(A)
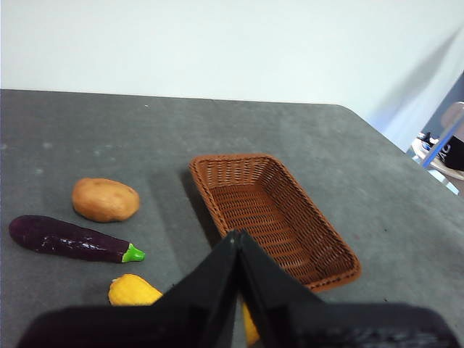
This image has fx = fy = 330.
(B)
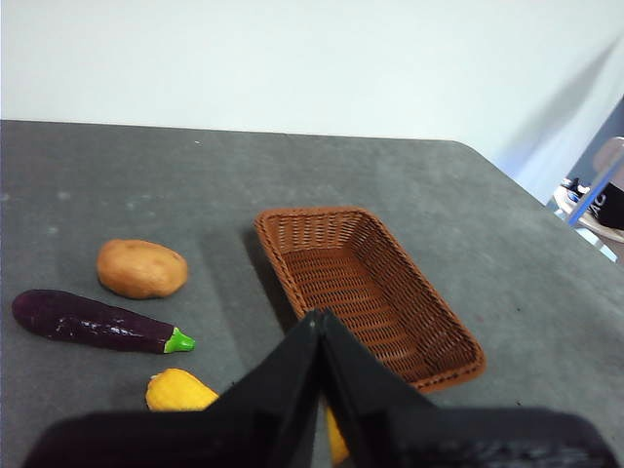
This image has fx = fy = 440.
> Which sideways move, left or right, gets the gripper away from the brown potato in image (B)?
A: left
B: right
B
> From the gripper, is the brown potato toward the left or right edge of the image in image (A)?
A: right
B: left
B
